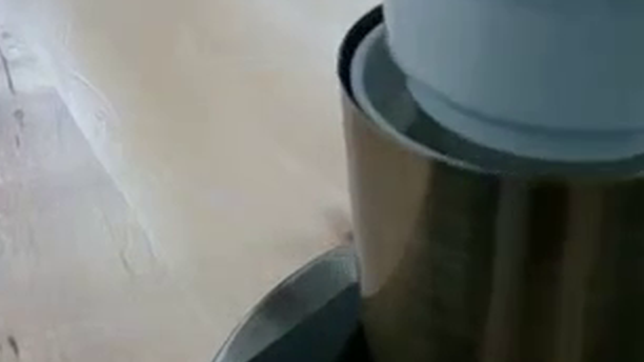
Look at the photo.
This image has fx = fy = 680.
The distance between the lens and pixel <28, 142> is 214 mm.
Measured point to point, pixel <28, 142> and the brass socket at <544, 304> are 185 mm apart.
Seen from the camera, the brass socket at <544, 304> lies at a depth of 62 mm.
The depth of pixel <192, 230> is 174 mm.
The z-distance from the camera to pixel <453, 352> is 70 mm.
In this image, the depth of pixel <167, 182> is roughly 192 mm.
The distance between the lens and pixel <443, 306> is 67 mm.
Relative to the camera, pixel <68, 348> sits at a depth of 148 mm.
